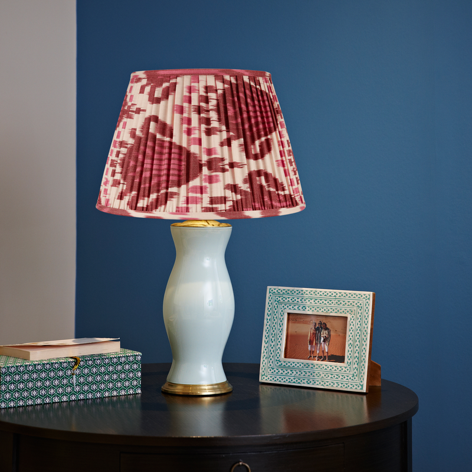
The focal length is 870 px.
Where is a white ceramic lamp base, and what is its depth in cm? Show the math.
Position in the image: (199, 310)
Edge pixels: (195, 394), (201, 226)
Size in pixels = √((201 - 195)² + (394 - 226)²) = 168 px
Actual size ≈ 32.6 cm
Depth = focal length × actual size / size in pixels = 870 × 32.6 / 168 = 168.8 cm
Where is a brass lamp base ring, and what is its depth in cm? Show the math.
Position in the image: (197, 389)
Edge pixels: (161, 389), (232, 388)
Size in pixels = √((232 - 161)² + (389 - 388)²) = 71 px
Actual size ≈ 13.8 cm
Depth = focal length × actual size / size in pixels = 870 × 13.8 / 71 = 169.1 cm
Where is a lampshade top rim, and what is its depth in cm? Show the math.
Position in the image: (203, 72)
Edge pixels: (133, 72), (269, 72)
Size in pixels = 269 - 133 = 136 px
Actual size ≈ 25.2 cm
Depth = focal length × actual size / size in pixels = 870 × 25.2 / 136 = 161.2 cm
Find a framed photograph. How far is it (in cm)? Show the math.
Position in the image: (318, 338)
Edge pixels: (264, 334), (371, 342)
Size in pixels = √((371 - 264)² + (342 - 334)²) = 107 px
Actual size ≈ 22.1 cm
Depth = focal length × actual size / size in pixels = 870 × 22.1 / 107 = 179.7 cm
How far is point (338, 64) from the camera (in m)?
2.251
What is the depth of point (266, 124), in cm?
162.6
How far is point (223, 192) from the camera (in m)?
1.558
